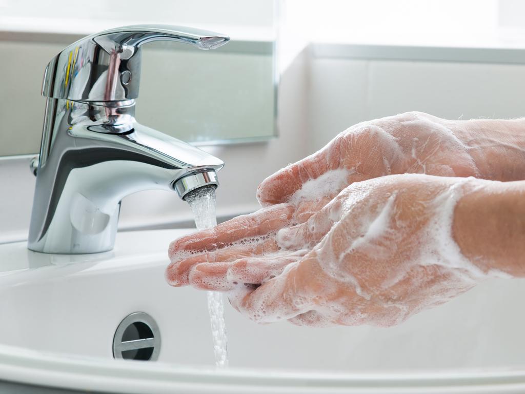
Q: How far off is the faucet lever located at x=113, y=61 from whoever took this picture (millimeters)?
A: 573
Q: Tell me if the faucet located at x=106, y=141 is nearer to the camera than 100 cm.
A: Yes
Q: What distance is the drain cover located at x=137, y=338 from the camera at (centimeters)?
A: 62.0
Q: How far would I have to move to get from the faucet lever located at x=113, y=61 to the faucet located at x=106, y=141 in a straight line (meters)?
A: 0.050
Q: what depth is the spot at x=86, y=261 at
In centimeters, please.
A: 62.3
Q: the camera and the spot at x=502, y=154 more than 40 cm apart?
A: Yes
